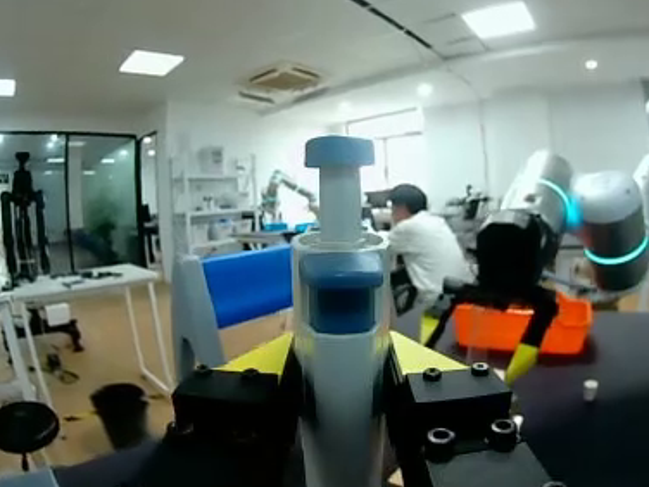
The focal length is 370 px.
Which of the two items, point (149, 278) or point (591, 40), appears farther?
point (591, 40)

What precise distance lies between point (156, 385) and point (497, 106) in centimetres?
542.2

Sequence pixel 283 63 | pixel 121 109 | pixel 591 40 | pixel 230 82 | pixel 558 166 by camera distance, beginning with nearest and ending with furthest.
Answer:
1. pixel 558 166
2. pixel 591 40
3. pixel 283 63
4. pixel 230 82
5. pixel 121 109

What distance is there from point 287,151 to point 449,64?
3.197 metres

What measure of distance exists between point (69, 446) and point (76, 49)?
337.2 centimetres

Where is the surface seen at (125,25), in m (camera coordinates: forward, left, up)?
(2.390, 1.752, 1.803)

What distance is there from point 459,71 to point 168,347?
427.5cm

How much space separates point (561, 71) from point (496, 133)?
1455 millimetres

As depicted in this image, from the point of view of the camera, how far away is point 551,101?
168.01 inches

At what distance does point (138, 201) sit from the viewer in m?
5.633

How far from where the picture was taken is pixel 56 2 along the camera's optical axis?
5.783 feet

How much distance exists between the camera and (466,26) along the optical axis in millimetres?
2851

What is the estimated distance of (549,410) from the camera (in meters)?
0.420

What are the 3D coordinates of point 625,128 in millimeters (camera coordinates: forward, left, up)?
(3641, -4202, 1453)

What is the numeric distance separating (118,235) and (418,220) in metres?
5.108

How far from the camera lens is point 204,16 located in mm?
2509

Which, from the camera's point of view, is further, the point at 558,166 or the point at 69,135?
the point at 69,135

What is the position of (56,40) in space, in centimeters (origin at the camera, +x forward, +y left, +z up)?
(231.6, 253.3, 175.9)

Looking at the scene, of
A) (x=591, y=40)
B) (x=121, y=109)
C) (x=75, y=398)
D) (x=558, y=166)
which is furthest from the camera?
(x=121, y=109)

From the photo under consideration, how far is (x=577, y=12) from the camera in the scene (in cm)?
223.4

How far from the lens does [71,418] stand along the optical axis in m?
1.467

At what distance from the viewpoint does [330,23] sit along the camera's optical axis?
2.837 m

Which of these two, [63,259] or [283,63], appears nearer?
[283,63]
